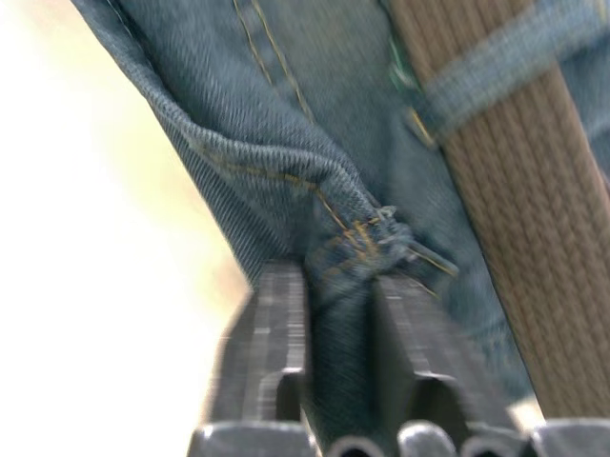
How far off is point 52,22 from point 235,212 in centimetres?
7.4

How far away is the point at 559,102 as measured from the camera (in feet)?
0.265

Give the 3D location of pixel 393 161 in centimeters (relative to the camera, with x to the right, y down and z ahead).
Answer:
(2.1, -1.6, 9.2)

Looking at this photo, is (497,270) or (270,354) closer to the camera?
(270,354)

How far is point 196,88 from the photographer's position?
88mm

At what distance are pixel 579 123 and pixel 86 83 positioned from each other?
0.121 metres

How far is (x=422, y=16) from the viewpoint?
87 mm

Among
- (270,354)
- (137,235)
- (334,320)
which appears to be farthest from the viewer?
(137,235)

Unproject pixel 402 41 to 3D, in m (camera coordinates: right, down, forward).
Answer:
(0.023, -0.045, 0.089)

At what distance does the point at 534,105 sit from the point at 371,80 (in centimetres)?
3.7

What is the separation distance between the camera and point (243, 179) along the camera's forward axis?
0.278ft

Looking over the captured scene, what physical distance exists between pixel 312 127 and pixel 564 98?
5.6 centimetres

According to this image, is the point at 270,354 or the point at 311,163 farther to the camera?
the point at 311,163

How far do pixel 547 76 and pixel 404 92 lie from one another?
0.100 ft

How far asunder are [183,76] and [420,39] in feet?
0.186

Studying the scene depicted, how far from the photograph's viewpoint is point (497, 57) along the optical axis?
0.081 metres

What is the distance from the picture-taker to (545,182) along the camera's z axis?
0.273 ft

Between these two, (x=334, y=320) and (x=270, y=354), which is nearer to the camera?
(x=270, y=354)

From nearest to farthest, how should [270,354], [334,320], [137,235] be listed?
1. [270,354]
2. [334,320]
3. [137,235]

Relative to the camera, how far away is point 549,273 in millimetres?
86

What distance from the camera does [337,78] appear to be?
0.093 m

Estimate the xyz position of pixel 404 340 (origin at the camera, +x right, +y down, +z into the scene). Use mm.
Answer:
(16, 19, 62)

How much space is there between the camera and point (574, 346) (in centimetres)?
8.7
